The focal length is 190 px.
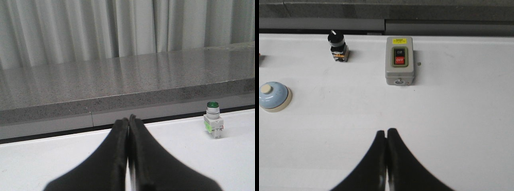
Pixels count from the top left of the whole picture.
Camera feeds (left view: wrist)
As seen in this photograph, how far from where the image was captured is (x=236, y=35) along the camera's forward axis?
46.39 inches

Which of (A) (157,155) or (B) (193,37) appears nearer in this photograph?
(A) (157,155)

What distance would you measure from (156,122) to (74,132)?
0.764ft

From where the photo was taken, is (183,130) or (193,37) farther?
(193,37)

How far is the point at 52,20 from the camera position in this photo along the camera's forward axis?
3.385 feet

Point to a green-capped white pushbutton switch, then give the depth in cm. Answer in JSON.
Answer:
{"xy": [212, 125], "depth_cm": 43.8}

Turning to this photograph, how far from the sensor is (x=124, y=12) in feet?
3.483

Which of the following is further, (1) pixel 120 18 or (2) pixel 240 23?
(2) pixel 240 23

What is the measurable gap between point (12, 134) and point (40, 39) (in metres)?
0.699

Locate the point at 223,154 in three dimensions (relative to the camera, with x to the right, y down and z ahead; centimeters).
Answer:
(19.3, 13.6, 39.7)

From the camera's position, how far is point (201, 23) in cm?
111.0

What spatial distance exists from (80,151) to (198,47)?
0.953 m

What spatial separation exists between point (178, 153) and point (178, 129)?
95 mm

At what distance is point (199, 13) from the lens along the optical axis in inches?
43.26

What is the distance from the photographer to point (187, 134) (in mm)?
478

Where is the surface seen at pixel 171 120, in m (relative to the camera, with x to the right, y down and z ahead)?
(0.126, 0.096, 0.561)

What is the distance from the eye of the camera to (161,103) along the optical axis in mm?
535

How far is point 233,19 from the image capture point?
1.143m
